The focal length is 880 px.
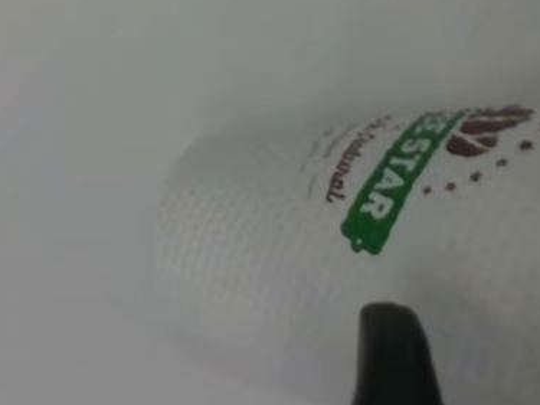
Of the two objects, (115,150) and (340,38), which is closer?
(340,38)

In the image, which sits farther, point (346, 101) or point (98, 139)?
point (98, 139)

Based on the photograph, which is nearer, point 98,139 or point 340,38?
point 340,38

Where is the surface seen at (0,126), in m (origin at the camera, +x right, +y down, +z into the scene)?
(-0.093, -0.026, 0.302)

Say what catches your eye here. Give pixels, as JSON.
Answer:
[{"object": "green band", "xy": [393, 182]}]

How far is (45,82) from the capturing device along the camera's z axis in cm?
29.4

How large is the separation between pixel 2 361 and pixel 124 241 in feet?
0.21

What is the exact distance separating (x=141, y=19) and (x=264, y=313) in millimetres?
123

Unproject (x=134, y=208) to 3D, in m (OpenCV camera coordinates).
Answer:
(-0.043, 0.002, 0.281)

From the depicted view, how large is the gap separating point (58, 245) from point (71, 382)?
0.148 feet

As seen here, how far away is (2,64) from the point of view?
0.30 meters

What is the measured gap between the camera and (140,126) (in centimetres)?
27.9

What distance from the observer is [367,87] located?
9.62 inches

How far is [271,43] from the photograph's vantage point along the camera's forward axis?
25.7 centimetres

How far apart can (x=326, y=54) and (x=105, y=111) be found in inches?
3.09

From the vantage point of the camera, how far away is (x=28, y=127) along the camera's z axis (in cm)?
29.7

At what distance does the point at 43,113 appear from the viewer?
295mm

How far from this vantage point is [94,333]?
289 mm
